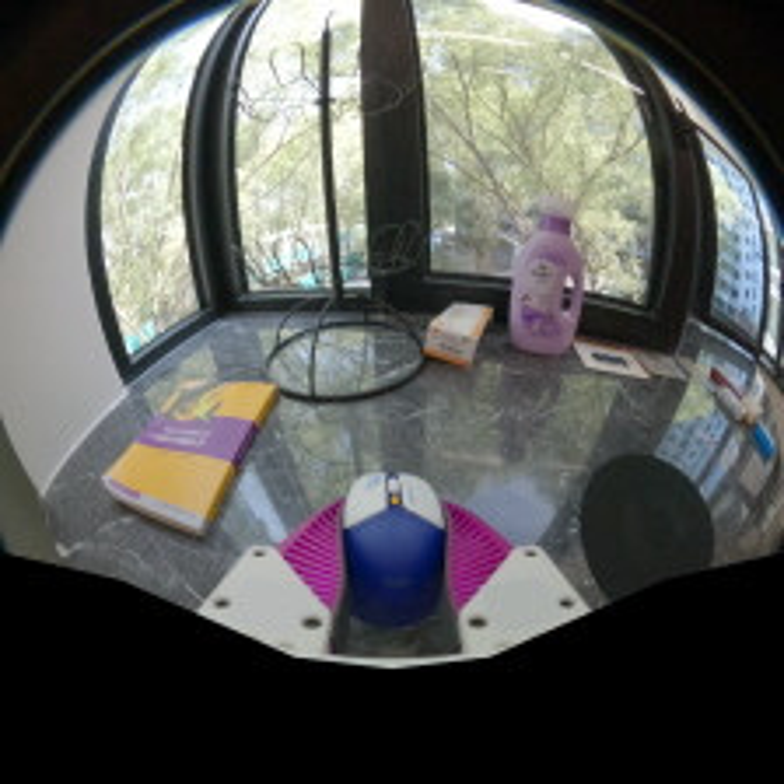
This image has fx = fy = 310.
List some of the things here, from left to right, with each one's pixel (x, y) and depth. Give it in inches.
- yellow book: [180, 467], 10.3 in
- black wire rack: [348, 316], 25.0 in
- small white orange box: [453, 337], 17.1 in
- purple detergent bottle: [537, 320], 17.9 in
- white card: [593, 355], 18.9 in

